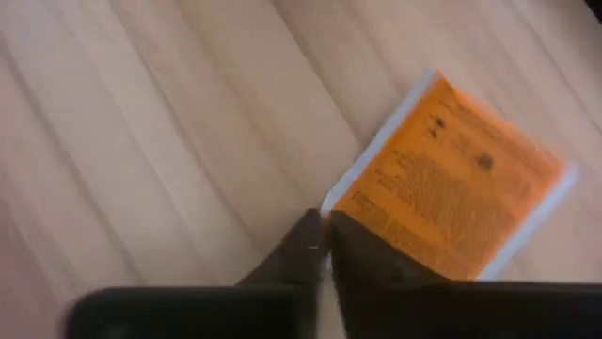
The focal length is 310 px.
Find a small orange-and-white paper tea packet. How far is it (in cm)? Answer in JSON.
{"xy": [452, 186], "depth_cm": 10.6}
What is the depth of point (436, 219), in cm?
10.4
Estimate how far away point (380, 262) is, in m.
0.07
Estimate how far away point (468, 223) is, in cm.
10.5
